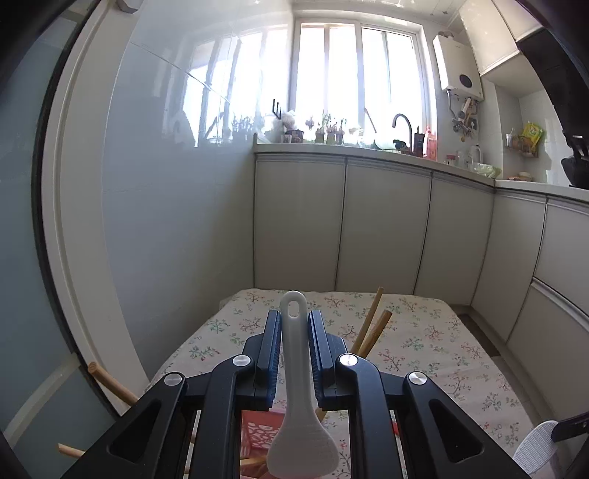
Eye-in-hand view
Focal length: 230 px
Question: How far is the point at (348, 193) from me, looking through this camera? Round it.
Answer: 36 inches

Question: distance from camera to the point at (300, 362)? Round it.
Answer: 4 inches

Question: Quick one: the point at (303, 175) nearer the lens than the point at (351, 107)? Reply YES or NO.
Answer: YES

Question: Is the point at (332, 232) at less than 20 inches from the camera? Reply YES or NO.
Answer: NO

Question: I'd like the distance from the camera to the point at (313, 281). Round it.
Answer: 42 inches

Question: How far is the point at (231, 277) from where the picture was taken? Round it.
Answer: 33 inches

